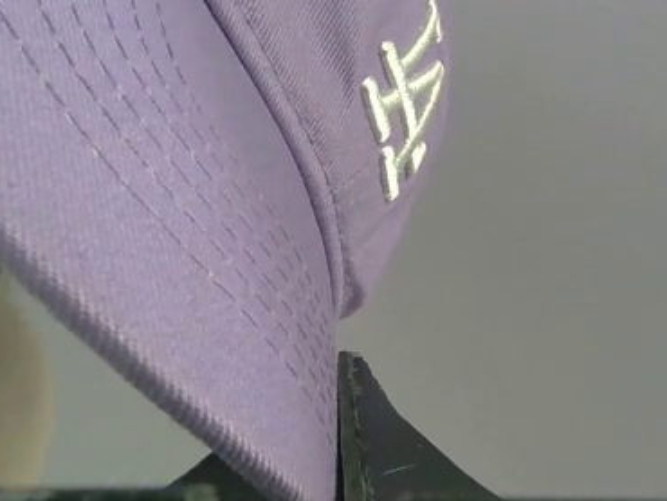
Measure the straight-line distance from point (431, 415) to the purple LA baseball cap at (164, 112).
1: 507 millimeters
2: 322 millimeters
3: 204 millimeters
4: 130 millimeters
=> 2
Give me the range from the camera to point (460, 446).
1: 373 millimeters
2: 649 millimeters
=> 1
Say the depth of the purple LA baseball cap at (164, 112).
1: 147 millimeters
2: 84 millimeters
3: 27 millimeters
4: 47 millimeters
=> 2
